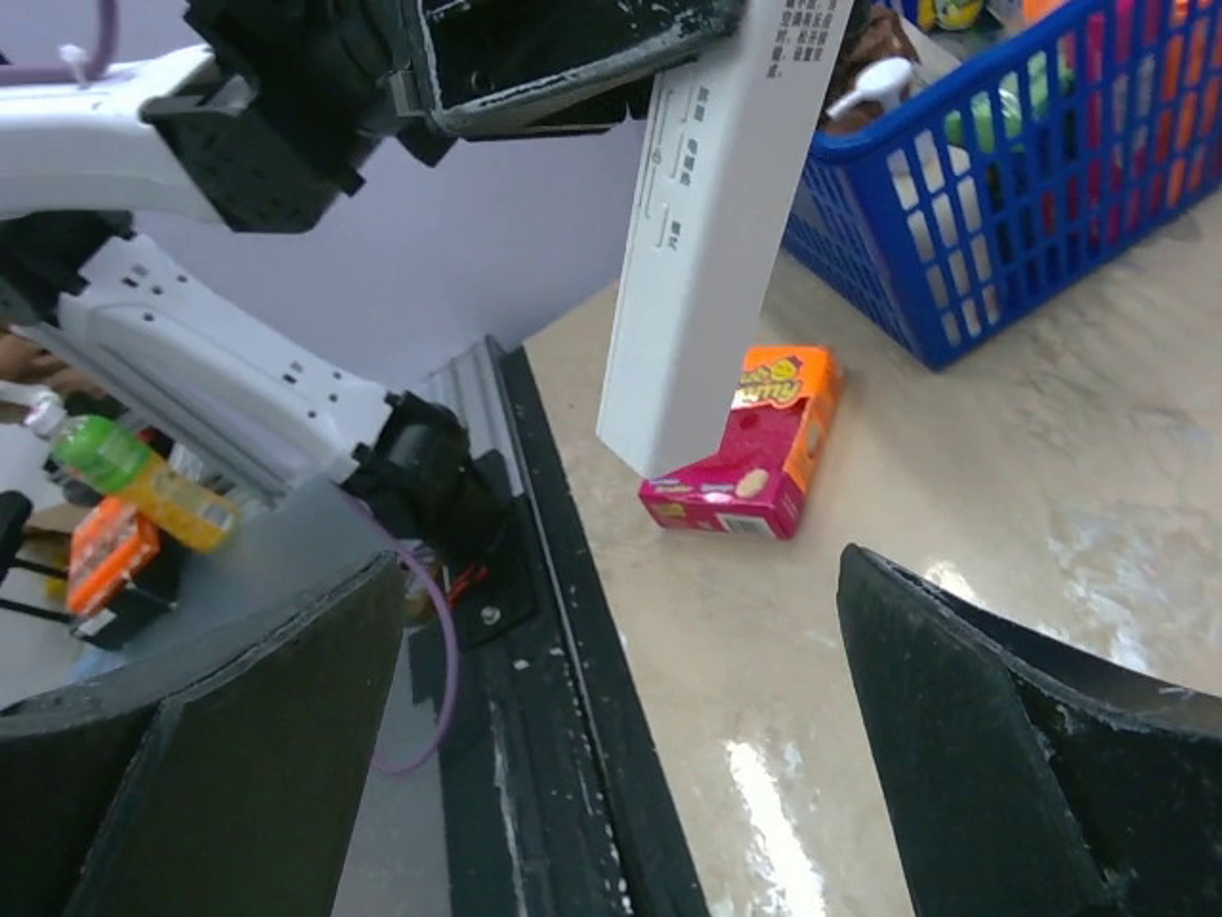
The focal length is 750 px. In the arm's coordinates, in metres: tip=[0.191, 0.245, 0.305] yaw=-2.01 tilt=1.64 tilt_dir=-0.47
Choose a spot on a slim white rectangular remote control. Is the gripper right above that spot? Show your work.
Slim white rectangular remote control: pixel (736, 113)
Where the gripper would land: (933, 907)
Offset right in the image ≈ 0.051 m, after correcting for the viewing angle (in raw pixels, the point is left of the landing spot)
Offset up in the image ≈ 0.057 m
Image right, in the arm's axes = (cos(yaw), sin(yaw)) = (cos(-2.01), sin(-2.01)) = (-0.425, -0.905)
Image up, in the arm's axes = (-sin(yaw), cos(yaw)) = (0.905, -0.425)
Move = offset right · image right + offset up · image up = 0.051 · (-0.425, -0.905) + 0.057 · (0.905, -0.425) = (0.030, -0.070) m
New position = tip + move = (0.191, 0.245) + (0.030, -0.070) = (0.221, 0.175) m
Distance to move = √(0.030² + (-0.070)²) = 0.076 m
Lined up (within 0.02 m)? 0.076 ≥ 0.02, so no
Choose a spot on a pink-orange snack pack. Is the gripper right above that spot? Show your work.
Pink-orange snack pack: pixel (749, 488)
Where the gripper would land: (933, 907)
Offset right in the image ≈ -0.042 m
Offset up in the image ≈ 0.232 m
Image right, in the arm's axes = (cos(yaw), sin(yaw)) = (cos(-2.01), sin(-2.01)) = (-0.425, -0.905)
Image up, in the arm's axes = (-sin(yaw), cos(yaw)) = (0.905, -0.425)
Move = offset right · image right + offset up · image up = -0.042 · (-0.425, -0.905) + 0.232 · (0.905, -0.425) = (0.228, -0.061) m
New position = tip + move = (0.191, 0.245) + (0.228, -0.061) = (0.419, 0.184) m
Distance to move = √(0.228² + (-0.061)²) = 0.236 m
Lined up (within 0.02 m)? 0.236 ≥ 0.02, so no
